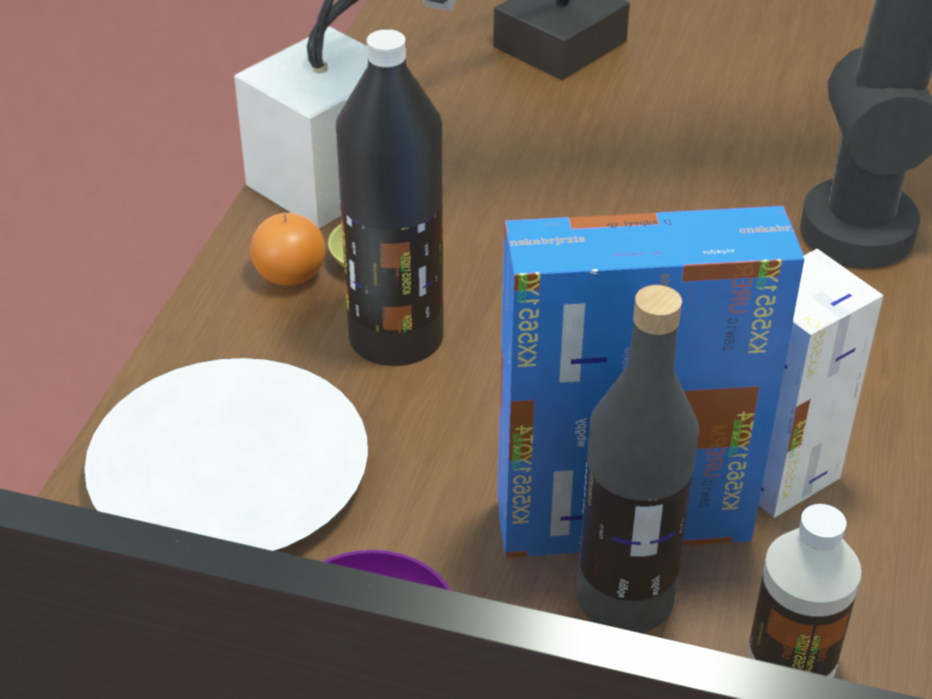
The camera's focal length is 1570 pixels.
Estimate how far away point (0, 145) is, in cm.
274.6
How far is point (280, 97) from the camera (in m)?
1.503
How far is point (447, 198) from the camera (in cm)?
160.9
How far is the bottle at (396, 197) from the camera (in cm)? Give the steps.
True size ≈ 8.5 cm
Edge pixels: (340, 198), (441, 197)
Size in pixels = sqrt((441 - 340)^2 + (198 - 197)^2) = 101 px
Distance = focal length * true size / size in pixels = 1570 * 8.5 / 101 = 132.1 cm
